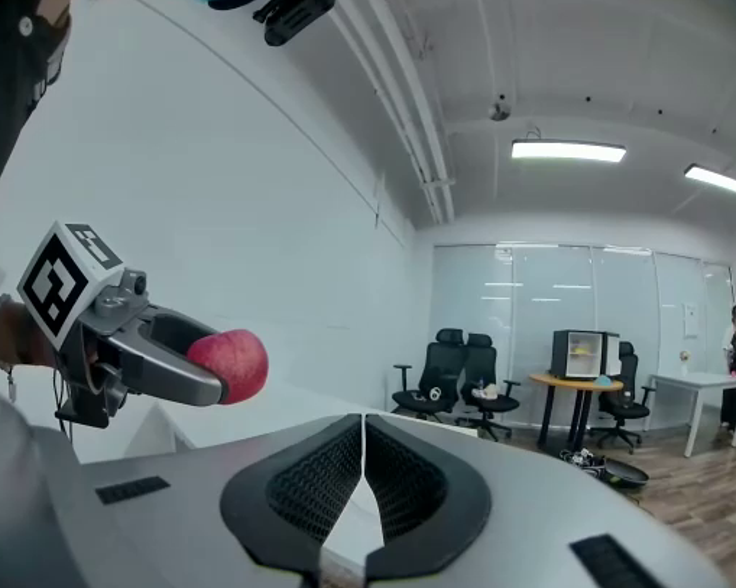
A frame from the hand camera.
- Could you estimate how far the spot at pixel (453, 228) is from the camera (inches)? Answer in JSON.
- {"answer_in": 109.7}
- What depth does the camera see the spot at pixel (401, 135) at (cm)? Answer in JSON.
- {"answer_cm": 152.4}
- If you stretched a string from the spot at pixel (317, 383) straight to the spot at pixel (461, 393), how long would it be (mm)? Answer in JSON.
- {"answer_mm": 1695}
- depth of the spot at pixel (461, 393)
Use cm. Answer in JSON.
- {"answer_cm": 214.0}
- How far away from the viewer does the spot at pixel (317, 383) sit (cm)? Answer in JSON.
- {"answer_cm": 125.4}
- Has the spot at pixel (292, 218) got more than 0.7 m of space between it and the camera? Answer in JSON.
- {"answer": true}
